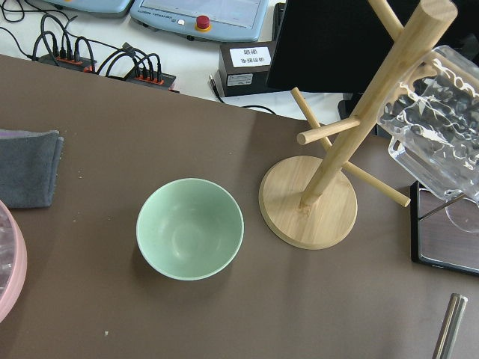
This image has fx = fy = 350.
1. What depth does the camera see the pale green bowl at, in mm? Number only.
482
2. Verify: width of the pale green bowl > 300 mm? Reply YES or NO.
NO
